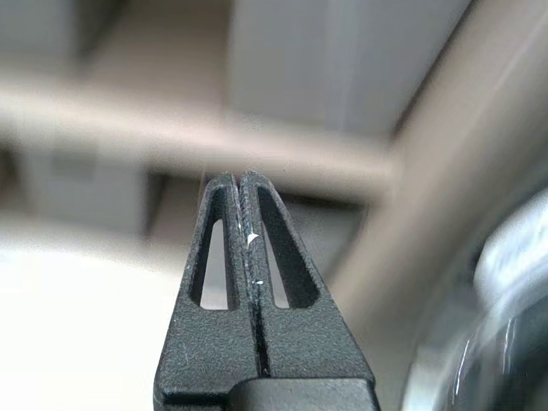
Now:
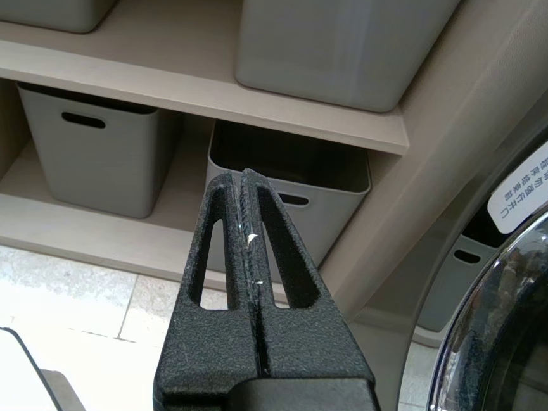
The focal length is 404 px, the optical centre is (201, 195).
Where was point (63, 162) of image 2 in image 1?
[55, 186]
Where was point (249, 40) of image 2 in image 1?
[239, 73]
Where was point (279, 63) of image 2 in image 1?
[270, 95]
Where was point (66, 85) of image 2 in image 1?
[56, 120]
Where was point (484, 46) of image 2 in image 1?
[476, 86]
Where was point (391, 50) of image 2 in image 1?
[383, 84]
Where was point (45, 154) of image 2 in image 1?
[37, 178]
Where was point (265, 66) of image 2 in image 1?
[257, 98]
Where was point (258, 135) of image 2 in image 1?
hidden
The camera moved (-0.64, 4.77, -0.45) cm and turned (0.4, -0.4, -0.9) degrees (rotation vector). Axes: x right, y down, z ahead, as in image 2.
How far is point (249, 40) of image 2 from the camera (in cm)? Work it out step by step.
Match in image 1: (239, 73)
Lens distortion: small
With the camera's turn undone = (239, 73) rotated by (-0.4, 0.4, 0.9) degrees = (244, 77)
Parallax in y = 77 - 40 = 37 px
Pixels from centre = 77 - 195 = -118 px
Depth = (focal length · move down - pixels from centre · move ahead) / parallax = (404 · 4.77 - (-118) · (-0.45)) / 37 = (1927.08 - 53.1) / 37 = 1873.98 / 37 = 50.6 cm
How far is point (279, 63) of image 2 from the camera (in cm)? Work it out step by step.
Match in image 1: (270, 95)
Lens distortion: small
With the camera's turn undone = (270, 95) rotated by (-0.4, 0.4, 0.9) degrees = (274, 99)
Parallax in y = 99 - 63 = 36 px
Pixels from centre = 99 - 195 = -96 px
Depth = (focal length · move down - pixels from centre · move ahead) / parallax = (404 · 4.77 - (-96) · (-0.45)) / 36 = (1927.08 - 43.2) / 36 = 1883.88 / 36 = 52.3 cm
